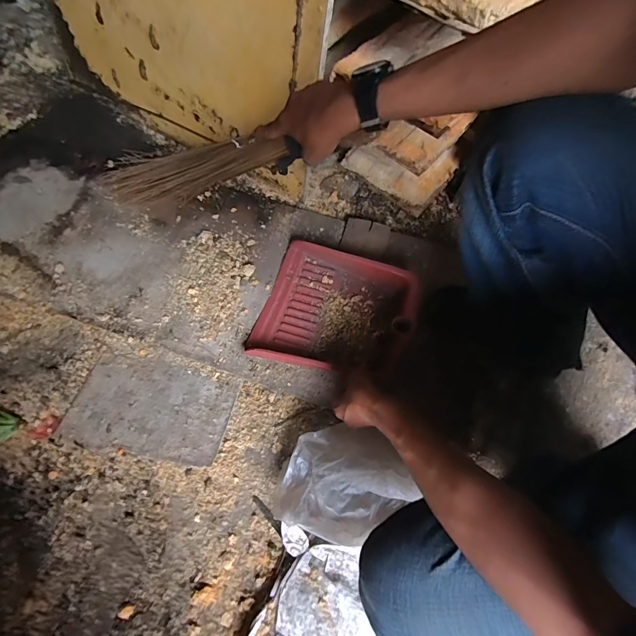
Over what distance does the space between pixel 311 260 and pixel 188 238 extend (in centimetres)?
27.8

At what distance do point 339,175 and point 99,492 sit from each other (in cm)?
79.5

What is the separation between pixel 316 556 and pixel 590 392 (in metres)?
0.59

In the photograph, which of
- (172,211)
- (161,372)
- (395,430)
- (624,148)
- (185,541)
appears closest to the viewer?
(624,148)

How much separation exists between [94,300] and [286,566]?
597 millimetres

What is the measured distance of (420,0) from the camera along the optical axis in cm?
46.0

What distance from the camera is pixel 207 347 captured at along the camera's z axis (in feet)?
2.18

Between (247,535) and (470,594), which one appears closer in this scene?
(470,594)

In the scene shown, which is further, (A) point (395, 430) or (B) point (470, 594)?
(A) point (395, 430)

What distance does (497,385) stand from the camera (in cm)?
69.4

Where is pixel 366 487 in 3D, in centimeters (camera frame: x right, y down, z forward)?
(7.3, 25.6, 53.3)

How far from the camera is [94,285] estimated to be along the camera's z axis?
0.72 m

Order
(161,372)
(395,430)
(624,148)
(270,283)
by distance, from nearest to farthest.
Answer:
1. (624,148)
2. (395,430)
3. (161,372)
4. (270,283)

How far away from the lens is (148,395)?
0.62 meters

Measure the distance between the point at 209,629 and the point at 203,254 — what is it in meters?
0.64

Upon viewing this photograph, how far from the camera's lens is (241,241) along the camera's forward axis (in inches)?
30.55

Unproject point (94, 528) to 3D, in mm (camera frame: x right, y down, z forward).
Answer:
(-340, 320, 537)

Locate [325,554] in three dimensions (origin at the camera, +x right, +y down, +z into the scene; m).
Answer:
(0.012, 0.344, 0.513)

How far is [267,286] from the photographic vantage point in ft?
2.38

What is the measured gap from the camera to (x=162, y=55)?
76.5cm

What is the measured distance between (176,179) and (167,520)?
547 millimetres

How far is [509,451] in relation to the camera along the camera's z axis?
622 millimetres
